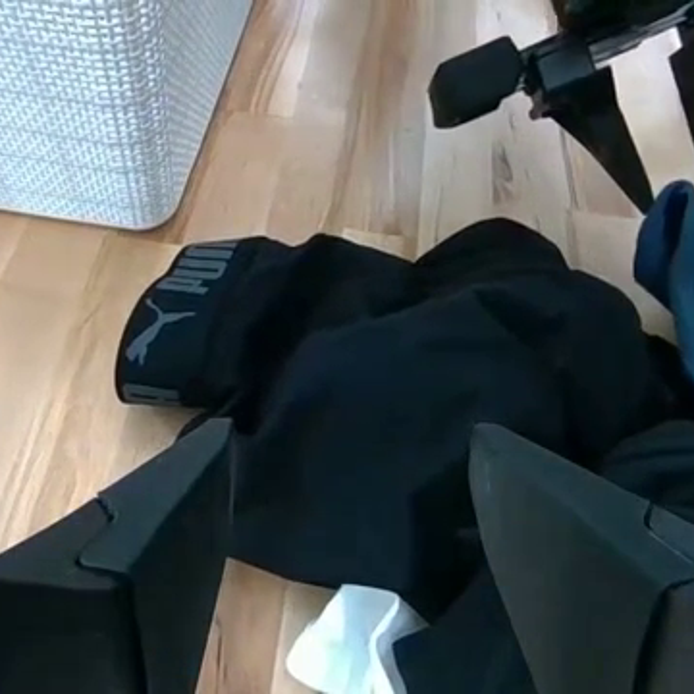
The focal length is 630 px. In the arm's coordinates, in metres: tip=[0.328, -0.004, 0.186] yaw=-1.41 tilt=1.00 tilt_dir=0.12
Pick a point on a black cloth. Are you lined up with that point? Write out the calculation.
Black cloth: at (452, 386)
Where the gripper would land if lowered straight down: (301, 662)
Offset right in the image ~ 0.052 m
Offset up in the image ~ 0.080 m
Image right, in the arm's axes = (cos(yaw), sin(yaw)) = (cos(-1.41), sin(-1.41)) = (0.160, -0.987)
Image up, in the arm's axes = (-sin(yaw), cos(yaw)) = (0.987, 0.160)
Move = offset right * image right + offset up * image up = 0.052 * (0.160, -0.987) + 0.080 * (0.987, 0.160) = (0.087, -0.039) m
Goal = tip + move = (0.328, -0.004) + (0.087, -0.039) = (0.415, -0.043) m
Length of the move = sqrt(0.087**2 + (-0.039)**2) = 0.095 m
Lined up (within 0.02 m)? 0.095 >= 0.02, so no
